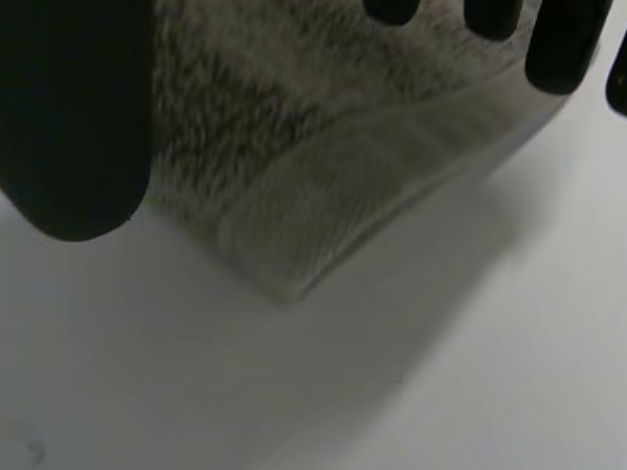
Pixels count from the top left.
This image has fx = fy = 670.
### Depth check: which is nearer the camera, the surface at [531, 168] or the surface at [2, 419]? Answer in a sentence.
In the depth comparison of the surface at [531, 168] and the surface at [2, 419], the closer one is the surface at [2, 419].

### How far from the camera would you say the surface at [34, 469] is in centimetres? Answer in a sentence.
The camera is separated from the surface at [34, 469] by 11.4 centimeters.

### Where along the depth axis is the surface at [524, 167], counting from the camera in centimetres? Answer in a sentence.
The distance between the lens and the surface at [524, 167] is 20.7 centimeters.

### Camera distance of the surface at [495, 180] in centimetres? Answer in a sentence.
The depth of the surface at [495, 180] is 19.7 centimeters.

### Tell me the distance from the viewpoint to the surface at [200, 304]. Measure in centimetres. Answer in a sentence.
Relative to the camera, the surface at [200, 304] sits at a depth of 13.8 centimeters.

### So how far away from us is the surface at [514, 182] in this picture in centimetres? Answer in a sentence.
The z-distance from the camera to the surface at [514, 182] is 20.1 centimeters.

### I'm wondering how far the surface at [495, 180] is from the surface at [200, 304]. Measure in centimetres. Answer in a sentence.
Measured in 3D, the distance from the surface at [200, 304] to the surface at [495, 180] is 10.2 centimeters.

